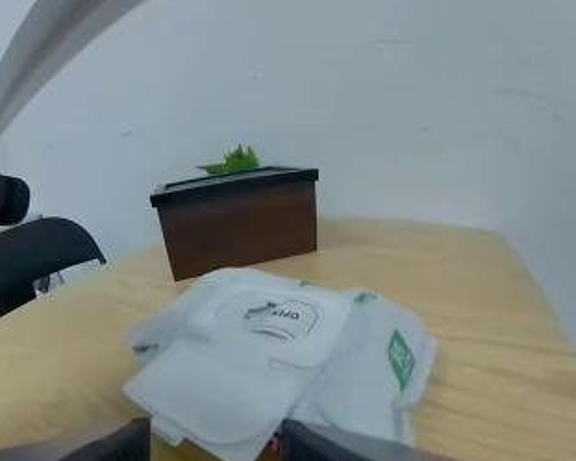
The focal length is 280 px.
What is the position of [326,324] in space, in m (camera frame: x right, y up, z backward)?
(0.024, -0.053, -0.156)

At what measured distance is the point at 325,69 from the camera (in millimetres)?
509

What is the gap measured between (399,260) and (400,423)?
10.30 inches

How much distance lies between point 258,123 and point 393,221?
33.0cm

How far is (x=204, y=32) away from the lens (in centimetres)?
56.9

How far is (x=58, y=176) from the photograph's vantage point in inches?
39.92

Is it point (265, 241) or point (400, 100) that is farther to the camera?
point (400, 100)

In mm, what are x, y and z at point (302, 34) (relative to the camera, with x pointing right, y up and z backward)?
(44, 369, -502)

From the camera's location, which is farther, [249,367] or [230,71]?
[230,71]

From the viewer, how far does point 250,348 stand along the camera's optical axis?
143 millimetres

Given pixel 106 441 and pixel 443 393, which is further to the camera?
pixel 443 393

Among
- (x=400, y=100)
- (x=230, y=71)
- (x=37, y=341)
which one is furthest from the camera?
(x=230, y=71)

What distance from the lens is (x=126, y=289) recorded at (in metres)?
0.309

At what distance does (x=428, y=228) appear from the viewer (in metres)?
0.478

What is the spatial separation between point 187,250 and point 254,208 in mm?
97

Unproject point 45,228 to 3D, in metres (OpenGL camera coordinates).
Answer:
(-0.757, 0.039, -0.679)

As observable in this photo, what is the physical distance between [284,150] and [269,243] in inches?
11.23

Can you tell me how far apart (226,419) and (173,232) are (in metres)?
0.247

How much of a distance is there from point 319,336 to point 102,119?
0.982 metres

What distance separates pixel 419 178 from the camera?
498mm

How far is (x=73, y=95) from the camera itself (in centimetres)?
81.4

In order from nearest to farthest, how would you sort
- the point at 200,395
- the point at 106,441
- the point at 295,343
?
the point at 106,441 < the point at 200,395 < the point at 295,343

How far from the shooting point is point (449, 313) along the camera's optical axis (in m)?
0.245
